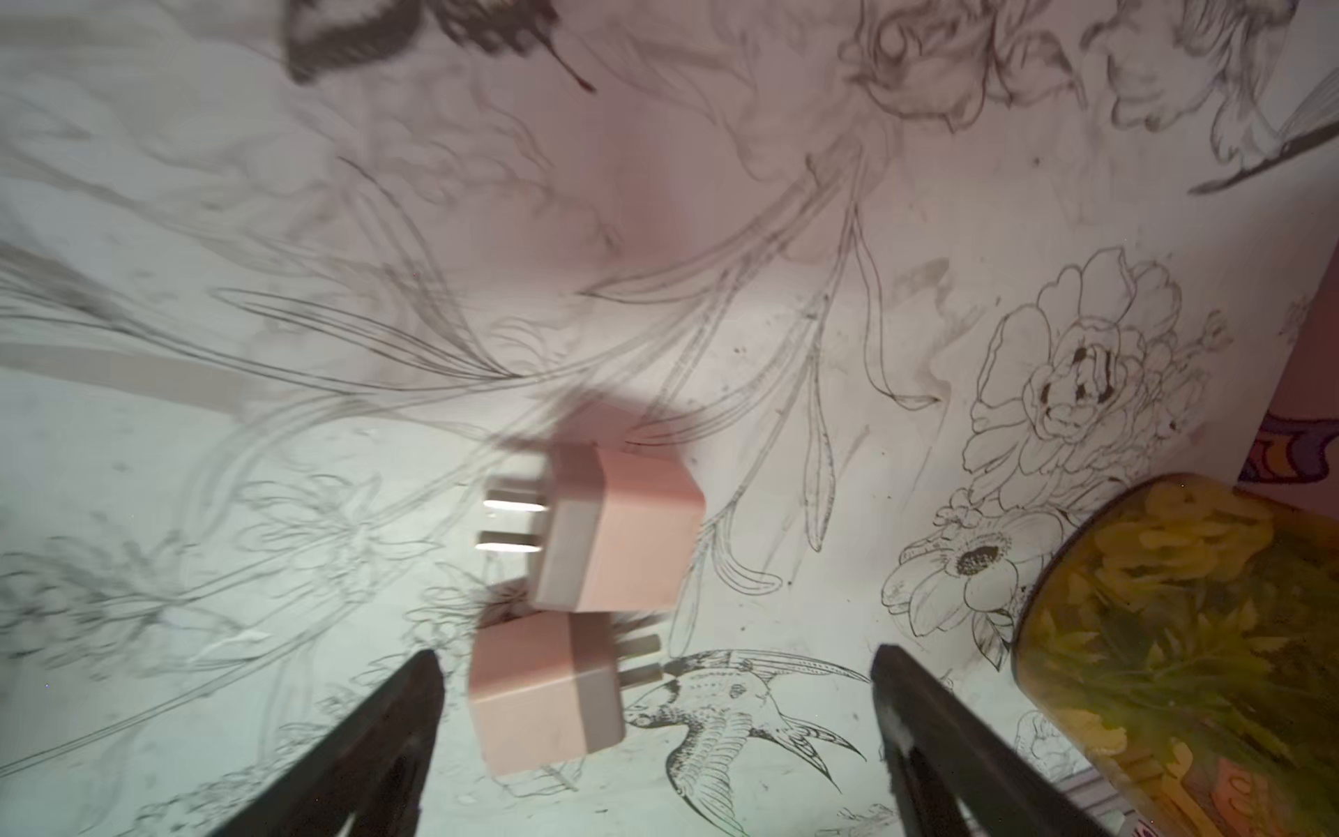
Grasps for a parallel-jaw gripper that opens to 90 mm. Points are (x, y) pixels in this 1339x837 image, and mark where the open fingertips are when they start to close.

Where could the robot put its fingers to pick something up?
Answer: [[461, 585], [716, 447]]

